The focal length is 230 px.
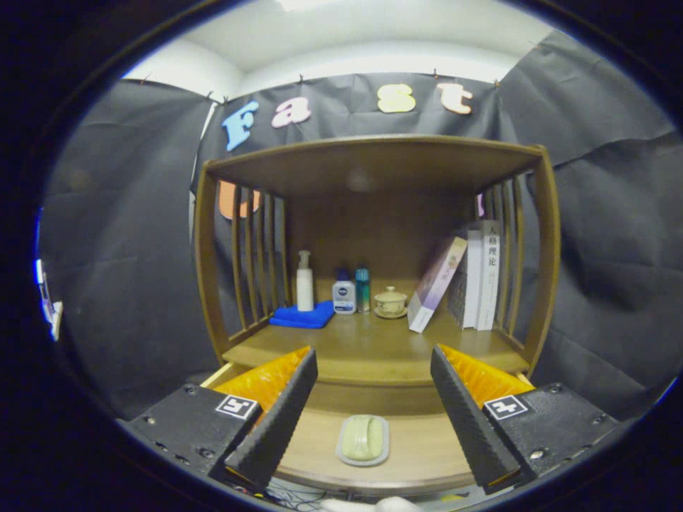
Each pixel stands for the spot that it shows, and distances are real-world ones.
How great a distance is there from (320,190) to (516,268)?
483 millimetres

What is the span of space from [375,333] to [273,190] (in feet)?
1.47

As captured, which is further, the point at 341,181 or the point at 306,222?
the point at 306,222

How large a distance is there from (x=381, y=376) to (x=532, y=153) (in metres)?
0.44

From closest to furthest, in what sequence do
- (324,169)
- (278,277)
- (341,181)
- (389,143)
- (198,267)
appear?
(389,143), (198,267), (324,169), (341,181), (278,277)

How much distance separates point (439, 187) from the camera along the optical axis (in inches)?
19.11

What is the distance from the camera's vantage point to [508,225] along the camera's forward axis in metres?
0.34

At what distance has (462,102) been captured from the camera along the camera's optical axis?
797 millimetres

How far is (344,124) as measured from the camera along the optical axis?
0.94 metres

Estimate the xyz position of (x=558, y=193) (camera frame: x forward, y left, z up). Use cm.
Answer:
(53.5, -80.2, 29.0)

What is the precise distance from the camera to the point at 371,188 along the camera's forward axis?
1.758ft

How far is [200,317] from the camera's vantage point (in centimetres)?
100.7

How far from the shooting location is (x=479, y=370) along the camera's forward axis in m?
0.09

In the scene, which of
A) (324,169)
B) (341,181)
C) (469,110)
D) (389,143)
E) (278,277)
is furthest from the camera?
(469,110)

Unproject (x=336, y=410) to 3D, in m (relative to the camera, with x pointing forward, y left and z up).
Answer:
(0.321, 0.025, -0.317)

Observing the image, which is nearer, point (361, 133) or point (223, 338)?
point (223, 338)

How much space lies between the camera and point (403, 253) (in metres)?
0.59

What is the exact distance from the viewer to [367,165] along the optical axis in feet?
1.19

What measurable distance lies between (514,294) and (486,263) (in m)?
0.10

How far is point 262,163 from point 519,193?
0.44 meters

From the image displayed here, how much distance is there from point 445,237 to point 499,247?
19.2cm

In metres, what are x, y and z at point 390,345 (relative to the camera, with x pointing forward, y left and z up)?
(0.394, -0.086, -0.193)

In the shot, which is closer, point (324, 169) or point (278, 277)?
point (324, 169)
